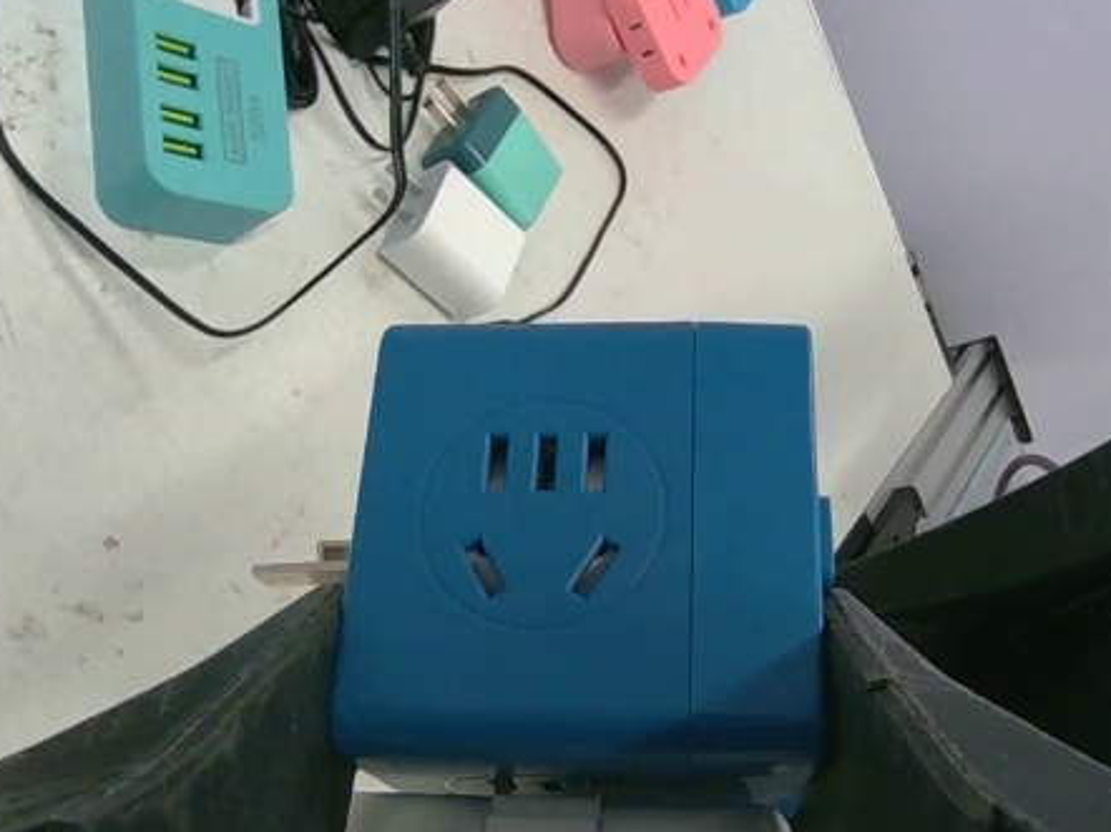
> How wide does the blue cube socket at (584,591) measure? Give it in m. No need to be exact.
0.06 metres
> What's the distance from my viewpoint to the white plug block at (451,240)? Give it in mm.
397 millimetres
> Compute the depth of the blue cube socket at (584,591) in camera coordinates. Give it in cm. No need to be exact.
13 centimetres
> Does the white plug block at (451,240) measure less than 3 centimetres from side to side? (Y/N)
N
